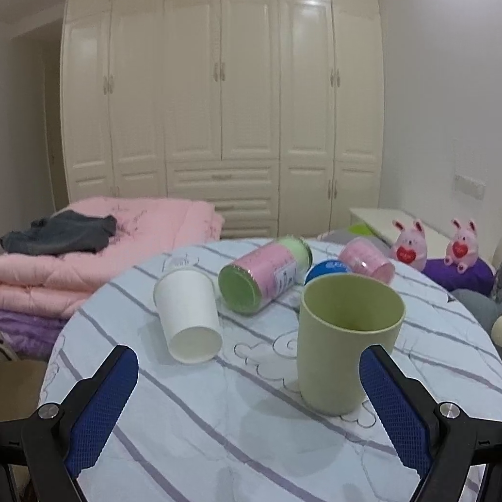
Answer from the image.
If a detector's box for the pink cup at (359, 254) landed squarely on the white paper cup at (184, 293), is the box displaced to the right or left of where it belongs?
left
Which side of the pink cup at (359, 254) is the white paper cup at (184, 293) not on, right or left?
right
